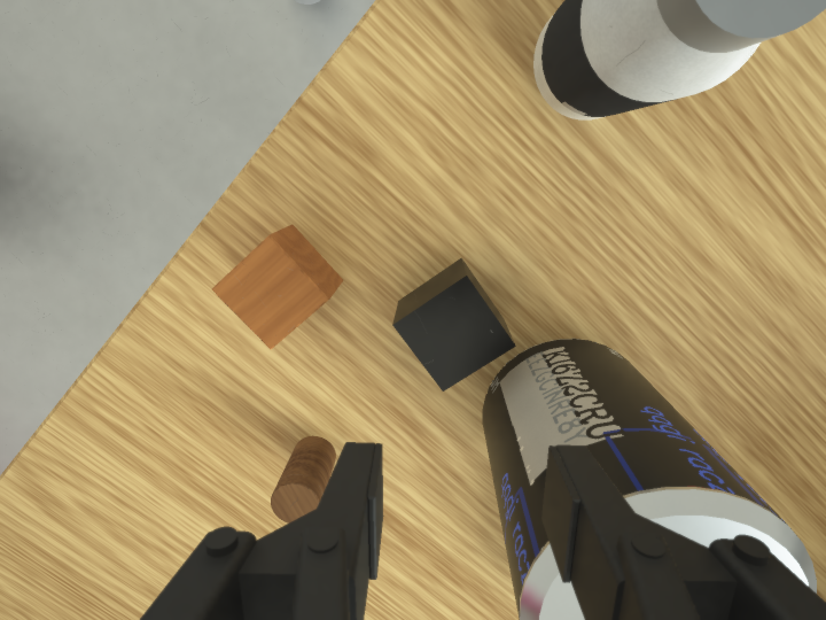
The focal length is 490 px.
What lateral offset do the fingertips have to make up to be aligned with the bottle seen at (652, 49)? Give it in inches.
right 1.6 in
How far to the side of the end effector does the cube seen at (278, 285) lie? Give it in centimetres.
left 6.2 cm
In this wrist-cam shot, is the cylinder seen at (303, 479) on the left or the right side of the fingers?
left
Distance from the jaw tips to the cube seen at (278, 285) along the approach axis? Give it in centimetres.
roughly 8.6 cm
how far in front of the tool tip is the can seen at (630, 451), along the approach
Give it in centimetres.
roughly 2.5 cm
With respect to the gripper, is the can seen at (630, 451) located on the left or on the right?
right
